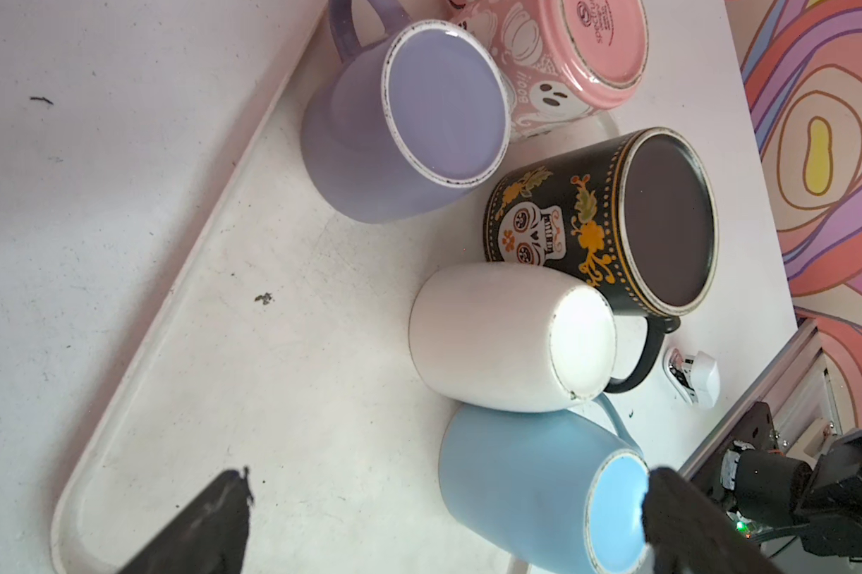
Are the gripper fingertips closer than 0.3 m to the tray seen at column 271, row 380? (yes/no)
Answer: Yes
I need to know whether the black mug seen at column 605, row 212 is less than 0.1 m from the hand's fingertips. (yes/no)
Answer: No
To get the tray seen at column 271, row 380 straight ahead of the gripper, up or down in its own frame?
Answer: Down
